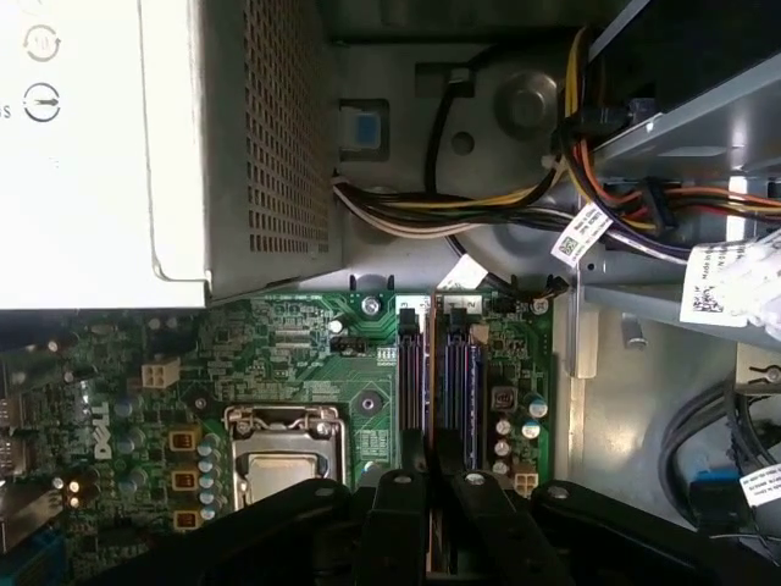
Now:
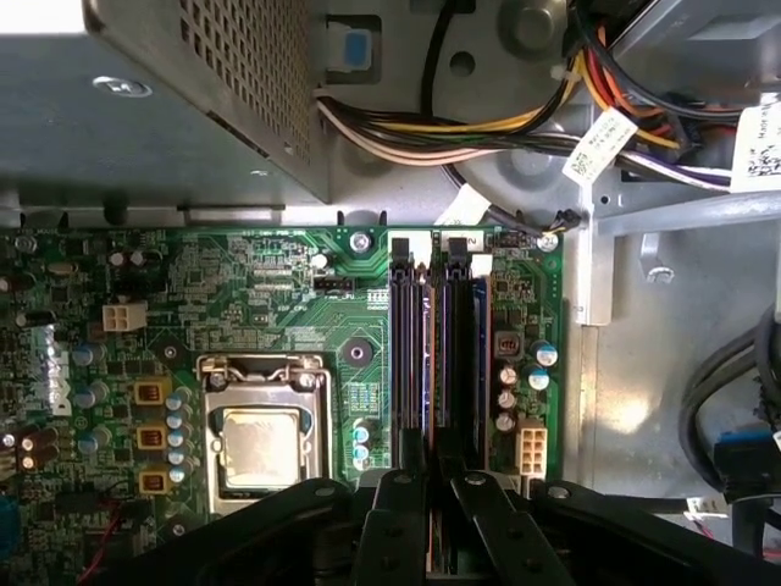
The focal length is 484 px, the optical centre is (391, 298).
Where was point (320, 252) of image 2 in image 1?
[335, 315]
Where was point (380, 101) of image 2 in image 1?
[388, 177]
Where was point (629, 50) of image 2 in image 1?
[607, 160]
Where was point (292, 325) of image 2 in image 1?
[309, 379]
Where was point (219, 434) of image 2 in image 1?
[244, 476]
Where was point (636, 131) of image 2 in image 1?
[615, 221]
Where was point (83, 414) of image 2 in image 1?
[122, 457]
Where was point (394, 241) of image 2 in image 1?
[402, 310]
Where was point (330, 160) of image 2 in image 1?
[343, 230]
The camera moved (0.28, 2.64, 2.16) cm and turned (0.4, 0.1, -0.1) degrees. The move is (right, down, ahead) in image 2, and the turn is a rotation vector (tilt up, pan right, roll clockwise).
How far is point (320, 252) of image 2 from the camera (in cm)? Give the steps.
In image 1: (335, 315)
Lens distortion: small
With the camera's turn undone = (335, 315) rotated by (-0.4, -0.1, 0.1) degrees = (334, 318)
Shift in y = 318 - 252 = 66 px
Pixels from centre = 318 - 298 = 20 px
Depth = (focal length * move down - pixels from centre * move ahead) / shift = (484 * 2.64 - 20 * 2.16) / 66 = (1277.76 - 43.2) / 66 = 1234.56 / 66 = 18.7 cm
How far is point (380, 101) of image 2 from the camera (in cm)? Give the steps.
In image 1: (388, 177)
Lens distortion: small
With the camera's turn undone = (388, 177) rotated by (-0.4, -0.1, 0.1) degrees = (387, 181)
Shift in y = 181 - 101 = 80 px
Pixels from centre = 181 - 298 = -117 px
Depth = (focal length * move down - pixels from centre * move ahead) / shift = (484 * 2.64 - (-117) * 2.16) / 80 = (1277.76 - (-252.72)) / 80 = 1530.48 / 80 = 19.1 cm
